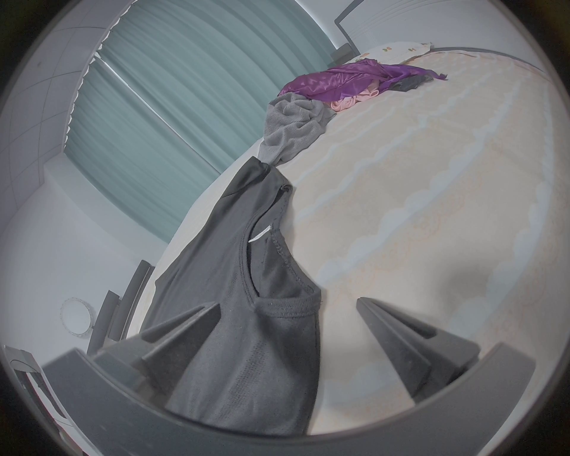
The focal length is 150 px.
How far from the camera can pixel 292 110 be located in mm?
270

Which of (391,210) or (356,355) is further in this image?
(391,210)

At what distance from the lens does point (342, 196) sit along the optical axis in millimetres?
148

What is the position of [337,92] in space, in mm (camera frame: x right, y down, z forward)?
(137, -355, 309)

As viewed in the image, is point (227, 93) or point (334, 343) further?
point (227, 93)

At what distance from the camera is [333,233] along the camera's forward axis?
13.1cm

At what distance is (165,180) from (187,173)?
0.339 m

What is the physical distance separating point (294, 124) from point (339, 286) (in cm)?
29.8

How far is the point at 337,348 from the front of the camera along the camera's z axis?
76mm

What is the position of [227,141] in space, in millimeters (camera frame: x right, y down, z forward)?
(-567, -867, 1359)

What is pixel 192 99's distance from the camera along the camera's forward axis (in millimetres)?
1024

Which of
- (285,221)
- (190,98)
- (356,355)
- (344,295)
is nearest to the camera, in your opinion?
(356,355)

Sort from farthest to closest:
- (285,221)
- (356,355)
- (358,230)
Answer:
(285,221)
(358,230)
(356,355)

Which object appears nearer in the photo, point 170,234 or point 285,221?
point 285,221

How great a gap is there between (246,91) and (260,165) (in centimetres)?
135.8

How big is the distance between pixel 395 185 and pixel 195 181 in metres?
1.952

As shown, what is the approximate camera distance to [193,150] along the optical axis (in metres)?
1.369

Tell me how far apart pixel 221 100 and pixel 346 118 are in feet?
4.662

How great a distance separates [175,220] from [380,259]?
2.515m

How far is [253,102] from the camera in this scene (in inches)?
45.25

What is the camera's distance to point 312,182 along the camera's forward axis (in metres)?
0.201

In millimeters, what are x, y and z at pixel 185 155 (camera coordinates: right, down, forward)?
(-1071, -786, 1386)

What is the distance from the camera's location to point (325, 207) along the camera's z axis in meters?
0.156
